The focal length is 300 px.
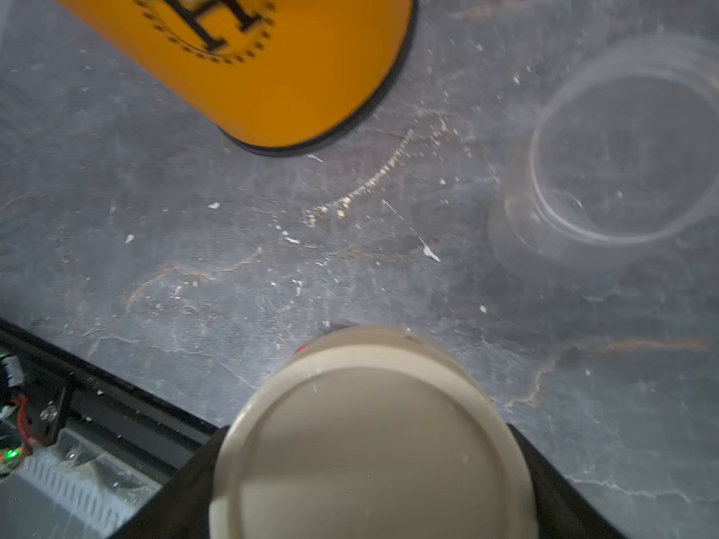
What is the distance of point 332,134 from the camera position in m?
0.27

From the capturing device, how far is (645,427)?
185 millimetres

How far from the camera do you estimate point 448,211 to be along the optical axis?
23.6 centimetres

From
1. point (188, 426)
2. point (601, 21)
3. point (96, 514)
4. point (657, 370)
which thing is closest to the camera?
point (657, 370)

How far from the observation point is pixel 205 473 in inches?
2.96

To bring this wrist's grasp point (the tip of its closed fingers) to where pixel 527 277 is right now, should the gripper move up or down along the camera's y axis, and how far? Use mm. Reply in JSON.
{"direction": "up", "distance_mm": 45}

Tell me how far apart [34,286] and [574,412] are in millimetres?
585

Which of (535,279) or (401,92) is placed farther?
(401,92)

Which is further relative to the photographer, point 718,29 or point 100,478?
point 100,478

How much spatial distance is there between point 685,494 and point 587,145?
214 millimetres

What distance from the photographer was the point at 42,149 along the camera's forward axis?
41.2cm

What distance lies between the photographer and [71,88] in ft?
1.33

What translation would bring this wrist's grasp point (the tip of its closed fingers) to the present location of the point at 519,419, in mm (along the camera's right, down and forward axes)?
(108, 47, 111)

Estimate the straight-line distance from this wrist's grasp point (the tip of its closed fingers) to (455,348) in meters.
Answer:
0.14

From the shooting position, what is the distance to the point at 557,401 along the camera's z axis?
0.20 metres

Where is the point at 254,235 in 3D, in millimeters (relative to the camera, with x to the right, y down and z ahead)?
(-100, -31, 292)

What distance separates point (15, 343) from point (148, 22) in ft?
1.43

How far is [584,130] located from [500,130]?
0.06m

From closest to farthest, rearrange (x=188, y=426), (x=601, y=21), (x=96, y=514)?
1. (x=601, y=21)
2. (x=188, y=426)
3. (x=96, y=514)

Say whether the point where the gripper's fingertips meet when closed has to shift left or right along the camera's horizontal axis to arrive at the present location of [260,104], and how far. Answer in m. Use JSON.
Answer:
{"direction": "left", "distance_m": 0.076}

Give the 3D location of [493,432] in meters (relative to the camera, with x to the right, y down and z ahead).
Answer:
(0.032, 0.036, 0.071)

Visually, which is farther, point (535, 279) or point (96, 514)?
point (96, 514)

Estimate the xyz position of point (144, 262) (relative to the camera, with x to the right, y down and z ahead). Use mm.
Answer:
(-232, -7, 333)

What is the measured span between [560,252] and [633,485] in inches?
5.62

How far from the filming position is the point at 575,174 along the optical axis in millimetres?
210

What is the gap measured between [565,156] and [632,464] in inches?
7.65

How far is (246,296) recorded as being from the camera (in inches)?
11.33
